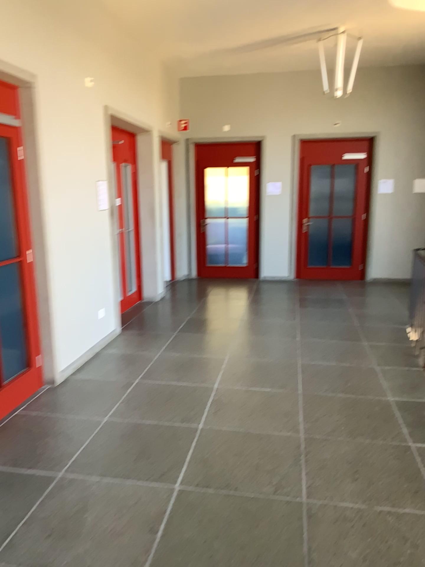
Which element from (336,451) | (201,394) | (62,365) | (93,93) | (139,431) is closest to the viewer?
(336,451)

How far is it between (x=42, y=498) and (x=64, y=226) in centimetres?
230

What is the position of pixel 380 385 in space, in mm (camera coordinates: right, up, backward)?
(1385, -884, -3846)

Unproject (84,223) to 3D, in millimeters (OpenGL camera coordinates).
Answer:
(-1213, 510, -4473)

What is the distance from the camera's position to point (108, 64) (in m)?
4.93

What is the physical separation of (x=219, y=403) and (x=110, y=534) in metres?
1.46

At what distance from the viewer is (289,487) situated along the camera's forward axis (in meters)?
2.56

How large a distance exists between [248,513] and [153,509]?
1.58 ft

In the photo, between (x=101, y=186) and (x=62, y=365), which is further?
(x=101, y=186)

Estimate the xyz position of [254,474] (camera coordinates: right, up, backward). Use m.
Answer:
(0.25, -1.12, -2.68)

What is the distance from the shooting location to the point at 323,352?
15.1 feet

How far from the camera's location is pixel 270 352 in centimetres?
462

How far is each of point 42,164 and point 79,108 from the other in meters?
0.94

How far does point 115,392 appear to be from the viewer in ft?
12.3

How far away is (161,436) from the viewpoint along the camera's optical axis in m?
3.09

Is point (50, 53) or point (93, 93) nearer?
point (50, 53)

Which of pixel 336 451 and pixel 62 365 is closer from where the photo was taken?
pixel 336 451

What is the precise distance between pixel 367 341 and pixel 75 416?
3.01 metres

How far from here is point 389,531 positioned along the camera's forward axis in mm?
2248

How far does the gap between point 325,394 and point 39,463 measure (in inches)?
83.6

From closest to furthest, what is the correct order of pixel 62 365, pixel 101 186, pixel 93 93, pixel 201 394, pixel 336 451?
pixel 336 451
pixel 201 394
pixel 62 365
pixel 93 93
pixel 101 186

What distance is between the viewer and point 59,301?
3.94 meters

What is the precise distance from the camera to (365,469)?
8.96 ft
